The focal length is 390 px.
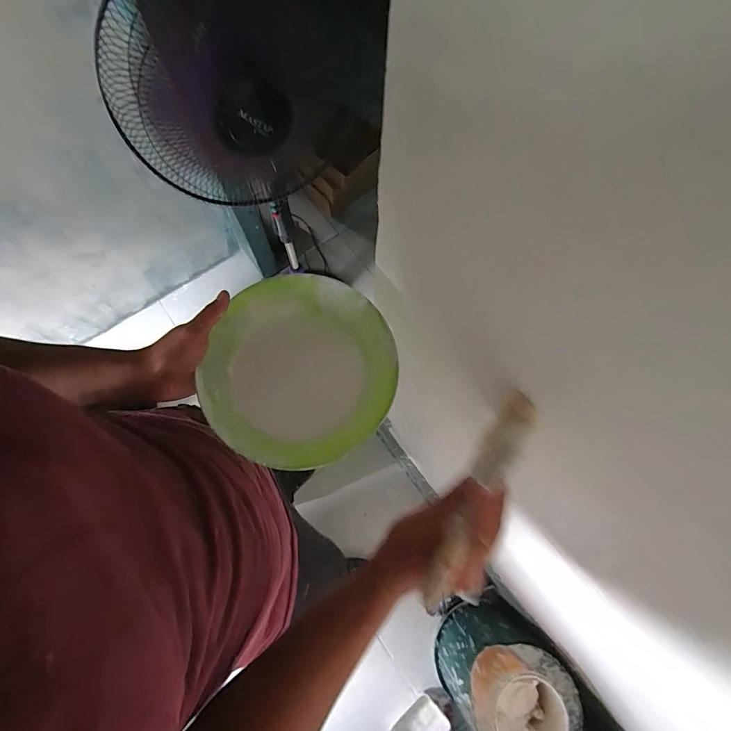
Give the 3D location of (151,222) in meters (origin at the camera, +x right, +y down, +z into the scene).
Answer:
(-0.722, -0.481, 1.304)

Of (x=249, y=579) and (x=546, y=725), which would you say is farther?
(x=546, y=725)

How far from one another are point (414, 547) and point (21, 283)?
1435mm

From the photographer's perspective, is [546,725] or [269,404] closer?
[269,404]

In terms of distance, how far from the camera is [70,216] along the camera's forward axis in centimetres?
116.2

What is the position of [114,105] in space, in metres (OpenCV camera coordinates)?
(-0.394, -0.408, 0.607)

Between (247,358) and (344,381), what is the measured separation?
11.7 cm

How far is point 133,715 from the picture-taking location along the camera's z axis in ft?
0.616

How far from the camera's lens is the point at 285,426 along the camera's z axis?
0.431 metres

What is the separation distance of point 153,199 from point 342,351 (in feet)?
3.747

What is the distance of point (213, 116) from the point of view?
26.08 inches

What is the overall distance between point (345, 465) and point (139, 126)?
1145 millimetres

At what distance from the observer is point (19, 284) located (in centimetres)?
118.1

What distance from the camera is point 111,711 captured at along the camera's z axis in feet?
0.589

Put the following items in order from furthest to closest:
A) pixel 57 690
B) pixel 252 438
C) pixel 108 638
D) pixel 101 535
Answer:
1. pixel 252 438
2. pixel 101 535
3. pixel 108 638
4. pixel 57 690

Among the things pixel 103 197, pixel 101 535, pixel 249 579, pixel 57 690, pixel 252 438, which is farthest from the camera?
pixel 103 197

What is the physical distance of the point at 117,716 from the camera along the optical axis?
0.180 meters

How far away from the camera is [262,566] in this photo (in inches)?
14.36

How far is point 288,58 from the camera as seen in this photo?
0.607 meters

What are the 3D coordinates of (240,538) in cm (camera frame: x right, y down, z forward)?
(-10.8, 14.9, 33.5)

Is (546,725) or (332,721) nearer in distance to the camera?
(546,725)

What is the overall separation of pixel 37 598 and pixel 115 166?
130.7cm

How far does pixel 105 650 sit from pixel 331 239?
165.1 centimetres
